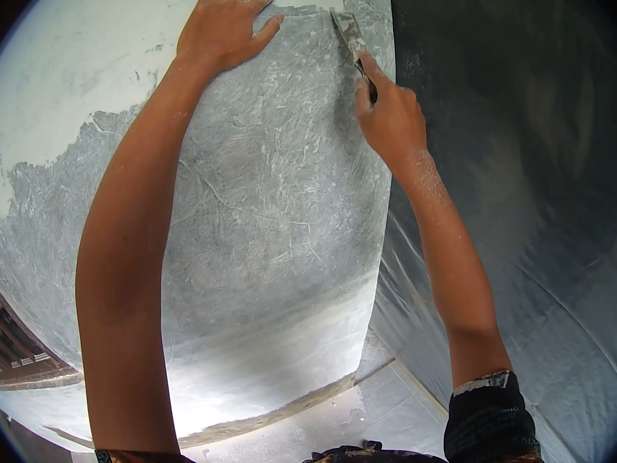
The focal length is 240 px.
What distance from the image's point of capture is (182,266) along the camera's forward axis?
338 mm

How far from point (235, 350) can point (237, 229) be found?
0.34 meters

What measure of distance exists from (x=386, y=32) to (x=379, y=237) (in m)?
0.42

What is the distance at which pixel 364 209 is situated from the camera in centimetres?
44.9

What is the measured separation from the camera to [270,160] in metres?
0.32

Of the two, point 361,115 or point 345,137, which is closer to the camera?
point 361,115

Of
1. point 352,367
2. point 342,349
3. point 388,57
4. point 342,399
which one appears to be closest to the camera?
point 388,57

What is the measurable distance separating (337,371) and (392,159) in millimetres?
978

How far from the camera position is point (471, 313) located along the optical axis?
8.85 inches

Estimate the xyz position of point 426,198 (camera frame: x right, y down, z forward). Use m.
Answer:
(0.126, -0.036, 0.229)

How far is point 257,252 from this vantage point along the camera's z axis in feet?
1.29

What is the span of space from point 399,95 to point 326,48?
135mm

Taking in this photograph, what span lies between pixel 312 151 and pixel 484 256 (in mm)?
412

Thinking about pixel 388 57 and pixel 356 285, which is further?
pixel 356 285

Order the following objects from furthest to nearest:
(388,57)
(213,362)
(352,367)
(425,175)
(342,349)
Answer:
(352,367) → (342,349) → (213,362) → (388,57) → (425,175)

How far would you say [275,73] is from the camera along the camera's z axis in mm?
255

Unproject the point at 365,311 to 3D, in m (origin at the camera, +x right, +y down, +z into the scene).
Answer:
(0.174, 0.247, 0.686)

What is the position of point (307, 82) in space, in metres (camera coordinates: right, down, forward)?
(-0.003, -0.204, 0.278)

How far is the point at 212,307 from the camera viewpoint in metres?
0.41

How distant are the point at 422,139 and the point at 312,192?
0.641ft

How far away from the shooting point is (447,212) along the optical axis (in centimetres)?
22.9

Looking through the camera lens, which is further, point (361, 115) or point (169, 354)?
point (169, 354)

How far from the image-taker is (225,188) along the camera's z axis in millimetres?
310
